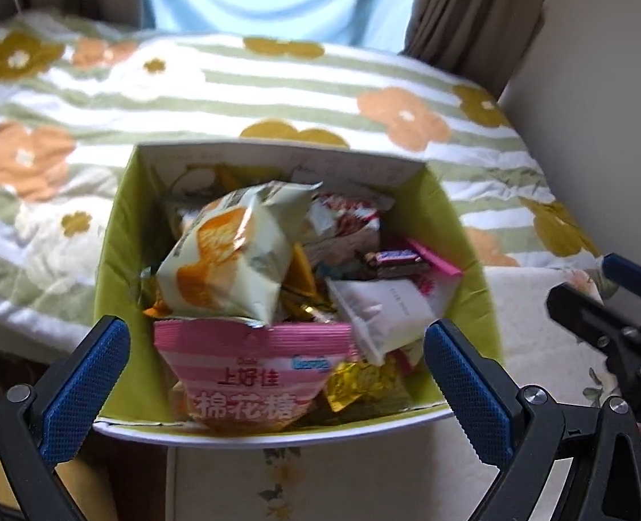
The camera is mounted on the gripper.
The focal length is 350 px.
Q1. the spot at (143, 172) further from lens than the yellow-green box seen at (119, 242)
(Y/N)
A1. Y

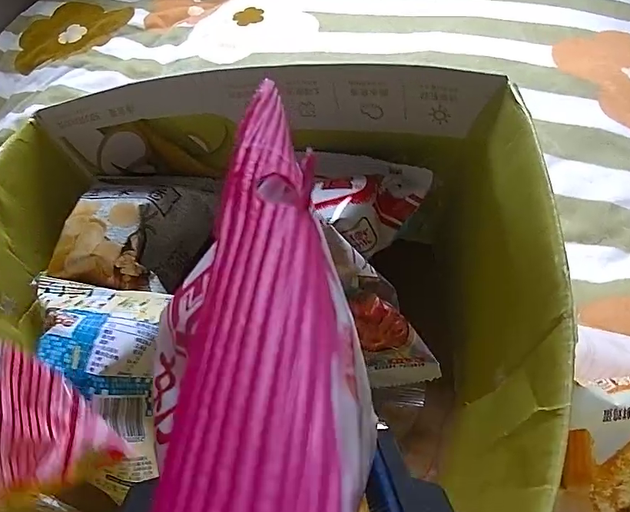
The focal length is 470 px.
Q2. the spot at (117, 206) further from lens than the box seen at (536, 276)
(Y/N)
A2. Y

